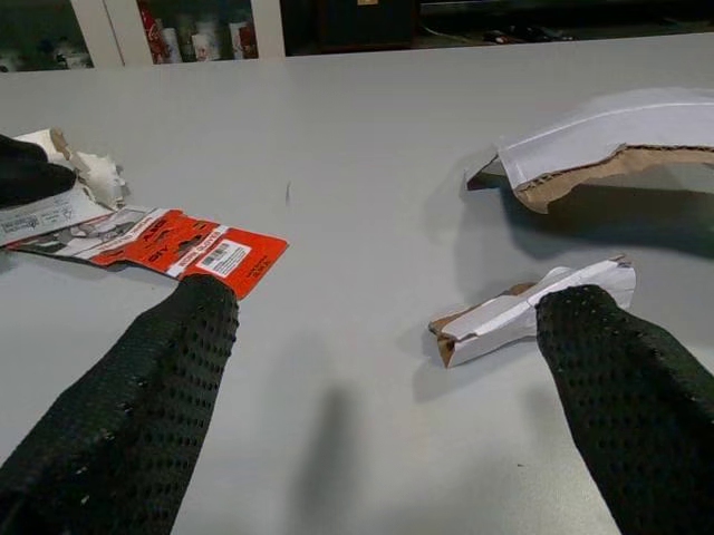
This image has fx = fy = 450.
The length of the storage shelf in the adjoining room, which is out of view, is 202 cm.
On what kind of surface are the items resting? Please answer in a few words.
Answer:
A smooth, light grey tabletop
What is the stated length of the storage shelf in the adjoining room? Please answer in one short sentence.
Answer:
The stated length of the storage shelf is 202 cm.
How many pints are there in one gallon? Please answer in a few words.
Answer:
Eight pints
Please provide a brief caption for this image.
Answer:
Gripper fingers above scattered packaging scraps
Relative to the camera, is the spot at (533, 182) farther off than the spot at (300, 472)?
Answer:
Yes.
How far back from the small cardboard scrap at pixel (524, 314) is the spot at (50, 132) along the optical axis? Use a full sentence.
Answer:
The depth gap between the small cardboard scrap at pixel (524, 314) and the farther spot at (50, 132) is 98 mm.
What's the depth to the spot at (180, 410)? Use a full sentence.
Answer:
In camera coordinates, the spot at (180, 410) has a depth of 72 mm.
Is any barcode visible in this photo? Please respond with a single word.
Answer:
Yes
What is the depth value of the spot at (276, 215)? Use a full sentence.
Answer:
Measured from the camera, the spot at (276, 215) is 295 mm away.
